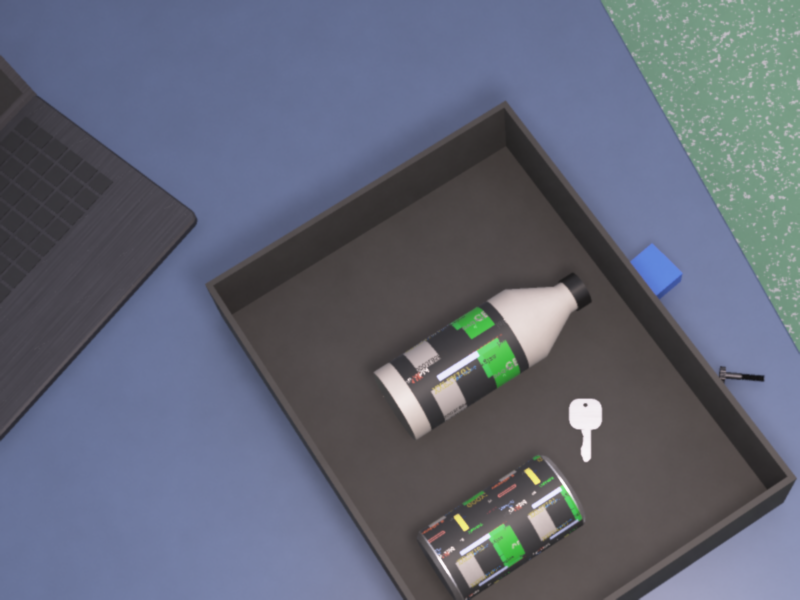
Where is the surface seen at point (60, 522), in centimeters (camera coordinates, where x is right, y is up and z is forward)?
(-28.4, -18.6, 134.3)

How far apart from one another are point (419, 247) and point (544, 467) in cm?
24.9

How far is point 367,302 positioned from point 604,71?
1.007 feet

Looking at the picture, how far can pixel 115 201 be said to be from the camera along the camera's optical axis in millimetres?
1437

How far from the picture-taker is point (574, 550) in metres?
1.296

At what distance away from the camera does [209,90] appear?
1.484 metres

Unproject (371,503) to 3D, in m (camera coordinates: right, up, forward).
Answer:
(-0.024, -0.168, 1.324)

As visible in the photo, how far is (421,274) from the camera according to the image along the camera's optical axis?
139.6 centimetres

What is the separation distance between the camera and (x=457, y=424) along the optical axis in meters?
1.343

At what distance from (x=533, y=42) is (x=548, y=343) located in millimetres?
315

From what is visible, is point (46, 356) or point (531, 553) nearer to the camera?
point (531, 553)

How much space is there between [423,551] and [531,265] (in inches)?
10.73

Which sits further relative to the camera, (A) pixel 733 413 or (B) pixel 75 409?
(B) pixel 75 409

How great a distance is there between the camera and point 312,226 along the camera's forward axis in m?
1.345

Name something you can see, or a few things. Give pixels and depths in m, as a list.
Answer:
- can (501,528): 1.241 m
- bolt (738,376): 1.331 m

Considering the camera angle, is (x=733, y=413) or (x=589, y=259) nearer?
(x=733, y=413)

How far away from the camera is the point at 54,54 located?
1513mm

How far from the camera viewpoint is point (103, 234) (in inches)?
56.12
